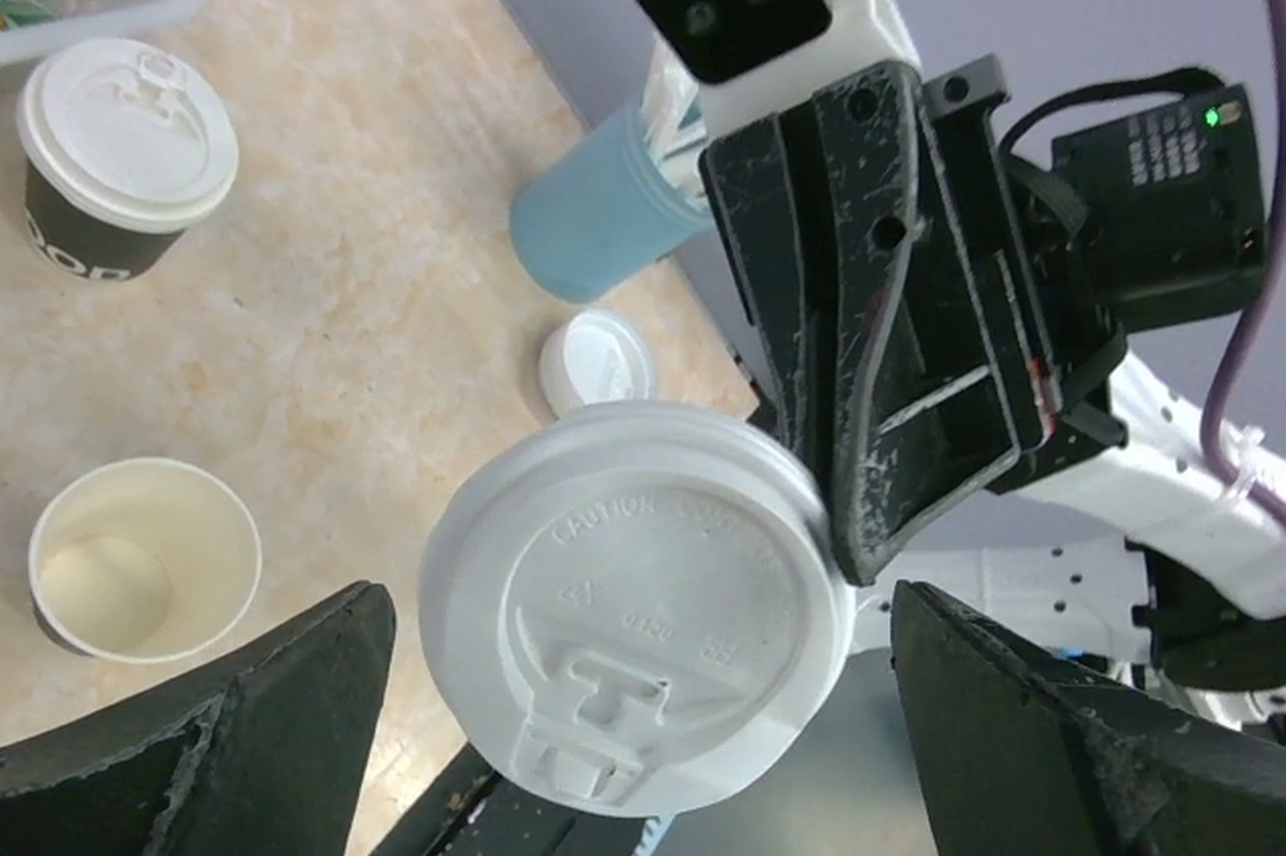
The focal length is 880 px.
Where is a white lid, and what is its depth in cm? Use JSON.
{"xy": [638, 600], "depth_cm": 16.5}
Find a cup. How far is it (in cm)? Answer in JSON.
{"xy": [144, 544], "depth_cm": 46.0}
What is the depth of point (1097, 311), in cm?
28.0
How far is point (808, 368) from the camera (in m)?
0.191
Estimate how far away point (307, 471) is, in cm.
53.5
